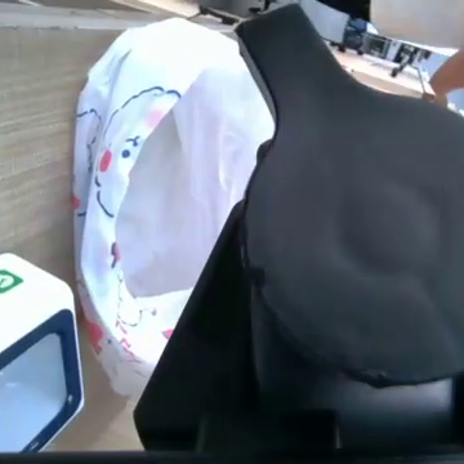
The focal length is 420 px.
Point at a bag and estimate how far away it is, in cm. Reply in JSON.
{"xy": [208, 108], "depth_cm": 38.9}
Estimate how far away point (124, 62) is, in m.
0.287
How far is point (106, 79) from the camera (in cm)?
28.2
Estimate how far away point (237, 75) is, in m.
0.355
